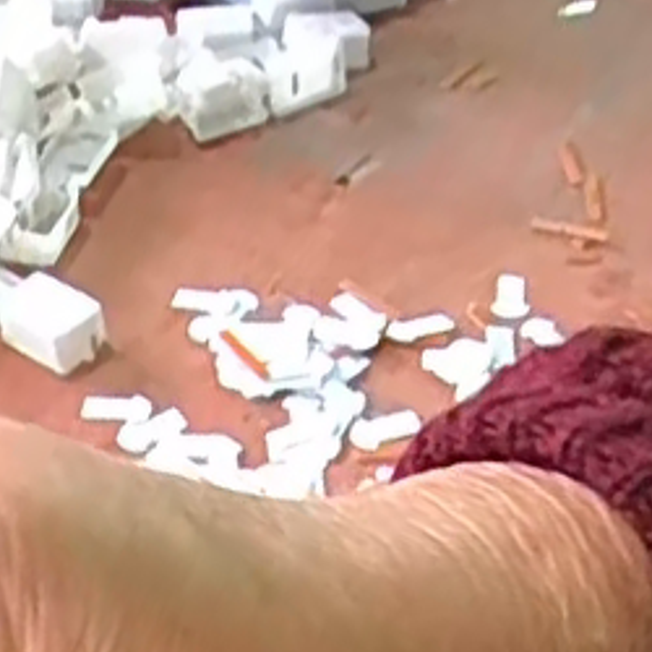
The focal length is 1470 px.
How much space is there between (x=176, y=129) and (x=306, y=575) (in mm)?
297

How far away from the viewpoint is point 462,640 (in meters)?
0.191

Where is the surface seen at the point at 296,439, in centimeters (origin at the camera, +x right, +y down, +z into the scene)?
(-0.7, 2.8, 36.3)

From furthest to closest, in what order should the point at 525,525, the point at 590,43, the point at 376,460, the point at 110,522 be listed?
the point at 590,43, the point at 376,460, the point at 525,525, the point at 110,522

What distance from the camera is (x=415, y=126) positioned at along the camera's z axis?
471 mm

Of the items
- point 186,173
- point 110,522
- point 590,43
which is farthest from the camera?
point 590,43

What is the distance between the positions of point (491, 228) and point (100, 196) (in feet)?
0.378

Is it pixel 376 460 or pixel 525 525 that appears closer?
pixel 525 525

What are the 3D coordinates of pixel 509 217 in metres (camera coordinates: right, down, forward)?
(0.053, -0.031, 0.433)

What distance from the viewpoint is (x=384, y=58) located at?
498 millimetres

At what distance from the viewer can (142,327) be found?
39.5 cm

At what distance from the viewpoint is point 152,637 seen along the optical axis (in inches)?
6.64

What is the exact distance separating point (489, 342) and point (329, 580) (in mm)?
207

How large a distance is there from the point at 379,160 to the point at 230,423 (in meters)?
0.123

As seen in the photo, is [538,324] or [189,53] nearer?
[538,324]

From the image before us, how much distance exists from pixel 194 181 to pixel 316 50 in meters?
0.064

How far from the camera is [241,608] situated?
0.579ft

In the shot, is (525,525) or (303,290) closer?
(525,525)

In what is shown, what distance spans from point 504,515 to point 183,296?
0.671 feet

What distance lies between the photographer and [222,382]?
378 millimetres

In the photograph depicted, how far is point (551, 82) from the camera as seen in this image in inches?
19.74

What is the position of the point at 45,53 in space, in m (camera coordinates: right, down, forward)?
(-0.090, -0.088, 0.469)

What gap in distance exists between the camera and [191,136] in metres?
0.458
